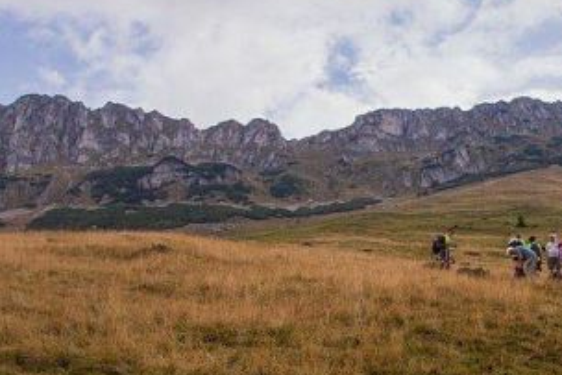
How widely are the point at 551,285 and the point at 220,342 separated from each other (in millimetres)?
16293

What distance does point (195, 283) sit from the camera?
701 inches

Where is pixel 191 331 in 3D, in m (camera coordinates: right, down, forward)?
(-1.70, 2.82, 12.29)

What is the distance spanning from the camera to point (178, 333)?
12.1 metres

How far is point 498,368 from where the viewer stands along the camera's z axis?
37.9 feet

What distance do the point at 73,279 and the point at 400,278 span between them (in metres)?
9.68

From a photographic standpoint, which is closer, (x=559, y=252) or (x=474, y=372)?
(x=474, y=372)

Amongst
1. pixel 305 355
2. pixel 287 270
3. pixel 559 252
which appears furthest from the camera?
pixel 559 252

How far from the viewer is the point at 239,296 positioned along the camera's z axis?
1648cm

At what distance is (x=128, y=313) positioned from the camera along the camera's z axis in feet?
43.3

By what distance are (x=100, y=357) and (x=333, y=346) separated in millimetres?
4302

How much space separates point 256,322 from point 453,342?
168 inches

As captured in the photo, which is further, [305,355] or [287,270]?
[287,270]

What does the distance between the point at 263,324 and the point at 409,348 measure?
3067 millimetres

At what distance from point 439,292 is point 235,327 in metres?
7.56

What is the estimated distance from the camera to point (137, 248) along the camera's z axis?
2520cm

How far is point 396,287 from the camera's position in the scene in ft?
59.1

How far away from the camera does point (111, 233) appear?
1199 inches

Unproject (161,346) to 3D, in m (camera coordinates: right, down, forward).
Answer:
(-2.03, 2.77, 11.00)

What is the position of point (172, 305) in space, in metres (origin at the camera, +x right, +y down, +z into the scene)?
(-2.37, 2.68, 14.29)

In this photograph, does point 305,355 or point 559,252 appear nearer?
point 305,355

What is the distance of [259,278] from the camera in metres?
19.4

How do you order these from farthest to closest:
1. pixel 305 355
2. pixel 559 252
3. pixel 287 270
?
pixel 559 252
pixel 287 270
pixel 305 355
